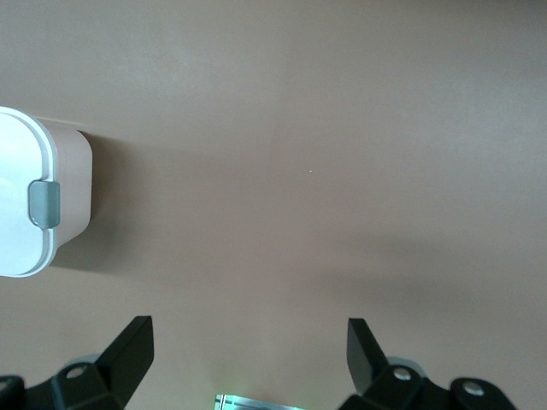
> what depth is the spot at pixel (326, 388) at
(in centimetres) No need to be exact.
66cm
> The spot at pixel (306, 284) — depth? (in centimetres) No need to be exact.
62cm
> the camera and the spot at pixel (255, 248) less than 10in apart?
No
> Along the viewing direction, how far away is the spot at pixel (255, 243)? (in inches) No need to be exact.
24in
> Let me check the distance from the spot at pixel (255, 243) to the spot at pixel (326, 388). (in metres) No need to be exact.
0.34m
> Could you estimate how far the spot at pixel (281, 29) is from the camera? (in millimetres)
525mm
